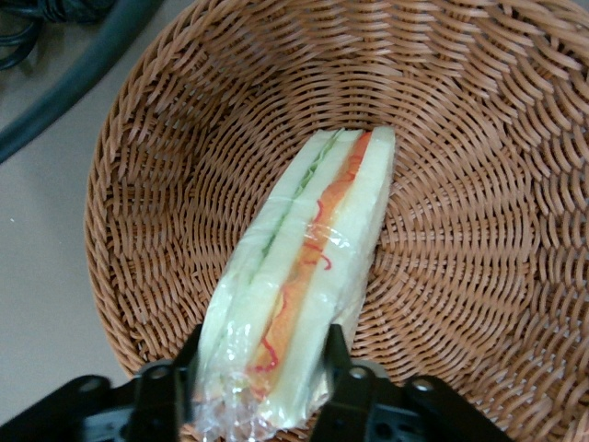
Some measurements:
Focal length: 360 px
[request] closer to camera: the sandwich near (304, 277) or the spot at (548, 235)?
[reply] sandwich near (304, 277)
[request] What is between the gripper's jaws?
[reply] A wrapped sandwich
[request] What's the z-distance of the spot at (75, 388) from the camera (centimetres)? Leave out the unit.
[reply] 10.3
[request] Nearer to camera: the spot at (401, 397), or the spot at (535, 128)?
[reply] spot at (401, 397)
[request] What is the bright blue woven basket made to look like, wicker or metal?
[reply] The basket looks like wicker, but it is brown rather than bright blue.
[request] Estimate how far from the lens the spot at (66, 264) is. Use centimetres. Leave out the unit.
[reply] 28.1
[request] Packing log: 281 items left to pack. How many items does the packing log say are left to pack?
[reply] 281 items
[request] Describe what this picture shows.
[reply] A black gripper is at a plastic-wrapped sandwich with white bread and green and orange fillings, over a round brown wicker basket on a grey surface.
